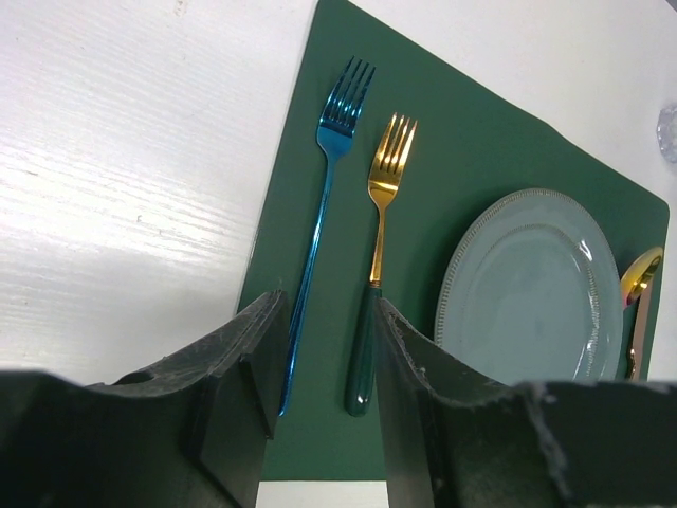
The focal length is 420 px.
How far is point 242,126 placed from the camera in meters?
0.23

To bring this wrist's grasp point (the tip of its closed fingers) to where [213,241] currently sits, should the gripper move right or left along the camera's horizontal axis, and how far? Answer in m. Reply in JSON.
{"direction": "left", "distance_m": 0.066}

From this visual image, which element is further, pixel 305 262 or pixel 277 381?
pixel 305 262

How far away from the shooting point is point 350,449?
0.872ft

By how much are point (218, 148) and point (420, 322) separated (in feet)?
0.57

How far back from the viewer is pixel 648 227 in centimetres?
43.8

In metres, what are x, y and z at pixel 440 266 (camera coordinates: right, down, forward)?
(0.071, 0.006, 0.301)

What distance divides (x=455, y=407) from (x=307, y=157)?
8.83 inches

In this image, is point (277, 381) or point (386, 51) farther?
point (386, 51)

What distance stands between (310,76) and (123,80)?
4.09 inches

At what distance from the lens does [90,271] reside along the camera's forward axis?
7.77 inches

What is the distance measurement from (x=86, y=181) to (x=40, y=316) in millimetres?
66

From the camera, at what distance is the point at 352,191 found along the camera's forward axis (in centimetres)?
26.5

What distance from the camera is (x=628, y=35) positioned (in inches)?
16.57

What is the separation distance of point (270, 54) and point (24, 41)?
0.12 meters

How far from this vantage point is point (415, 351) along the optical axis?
92mm

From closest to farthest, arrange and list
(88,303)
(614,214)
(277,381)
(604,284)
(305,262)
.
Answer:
(277,381) → (88,303) → (305,262) → (604,284) → (614,214)

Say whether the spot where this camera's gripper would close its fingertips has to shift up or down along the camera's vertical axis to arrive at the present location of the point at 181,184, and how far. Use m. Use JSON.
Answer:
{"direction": "up", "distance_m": 0.055}

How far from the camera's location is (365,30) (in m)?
0.27

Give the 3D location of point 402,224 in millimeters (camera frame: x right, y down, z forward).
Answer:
(41, -23, 284)

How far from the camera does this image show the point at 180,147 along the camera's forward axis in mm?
217

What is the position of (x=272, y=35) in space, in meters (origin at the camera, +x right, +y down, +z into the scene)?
(-0.042, -0.131, 0.241)

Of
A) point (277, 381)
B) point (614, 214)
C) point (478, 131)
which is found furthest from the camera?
point (614, 214)

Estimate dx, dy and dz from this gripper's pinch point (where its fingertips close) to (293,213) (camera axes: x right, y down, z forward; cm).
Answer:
(-2.5, -4.3, 9.7)

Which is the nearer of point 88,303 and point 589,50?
point 88,303

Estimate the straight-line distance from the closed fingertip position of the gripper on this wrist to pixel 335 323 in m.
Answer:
0.11

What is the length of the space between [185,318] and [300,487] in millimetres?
126
